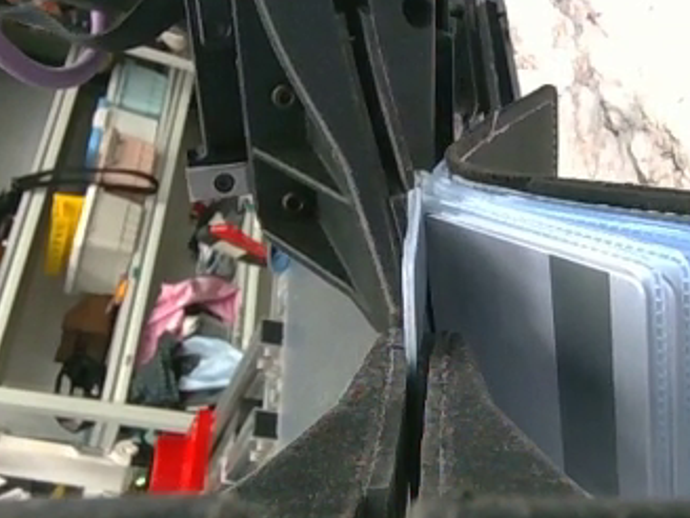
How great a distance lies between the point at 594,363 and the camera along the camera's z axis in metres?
0.130

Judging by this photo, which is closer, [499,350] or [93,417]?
[499,350]

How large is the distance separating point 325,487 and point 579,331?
64mm

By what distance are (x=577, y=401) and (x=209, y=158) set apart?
0.143 m

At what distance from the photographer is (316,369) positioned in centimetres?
81.3

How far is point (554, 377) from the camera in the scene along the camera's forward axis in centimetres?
13.9

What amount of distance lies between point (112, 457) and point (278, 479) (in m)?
1.136

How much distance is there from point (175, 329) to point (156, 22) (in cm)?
215.5

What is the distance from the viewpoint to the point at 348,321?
740 millimetres

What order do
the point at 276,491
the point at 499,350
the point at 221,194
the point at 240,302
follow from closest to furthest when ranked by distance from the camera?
the point at 276,491
the point at 499,350
the point at 221,194
the point at 240,302

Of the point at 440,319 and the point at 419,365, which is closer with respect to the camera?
the point at 419,365

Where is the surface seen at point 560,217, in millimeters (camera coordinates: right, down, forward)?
(37, -7, 140)

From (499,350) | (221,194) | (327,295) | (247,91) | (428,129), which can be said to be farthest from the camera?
(327,295)

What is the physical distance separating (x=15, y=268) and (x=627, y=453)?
2.411 meters

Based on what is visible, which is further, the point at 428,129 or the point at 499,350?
the point at 428,129

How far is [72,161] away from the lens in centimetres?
270.2

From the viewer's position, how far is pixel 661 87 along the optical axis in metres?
0.347

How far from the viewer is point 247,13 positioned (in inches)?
8.26

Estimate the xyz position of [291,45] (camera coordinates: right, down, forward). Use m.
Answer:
(-0.012, -0.049, 0.191)

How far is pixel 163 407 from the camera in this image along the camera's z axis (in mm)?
2243

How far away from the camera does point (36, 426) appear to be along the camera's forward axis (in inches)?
90.10

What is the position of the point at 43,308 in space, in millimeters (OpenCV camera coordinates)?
(-856, 141, 2511)

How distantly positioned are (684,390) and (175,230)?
263.4cm
